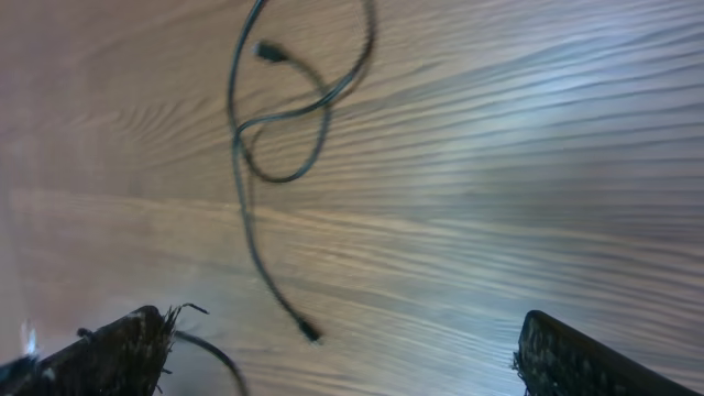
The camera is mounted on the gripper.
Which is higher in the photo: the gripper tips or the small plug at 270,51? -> The small plug at 270,51 is higher in the photo.
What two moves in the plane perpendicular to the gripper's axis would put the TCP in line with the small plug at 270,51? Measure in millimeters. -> The alignment correction needed for the small plug at 270,51 in the gripper's own frame is 77 mm left and 56 mm up.
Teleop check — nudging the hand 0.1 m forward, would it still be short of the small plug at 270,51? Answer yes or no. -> Yes.
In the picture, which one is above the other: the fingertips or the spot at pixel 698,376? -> The fingertips appear above the spot at pixel 698,376 in the picture.
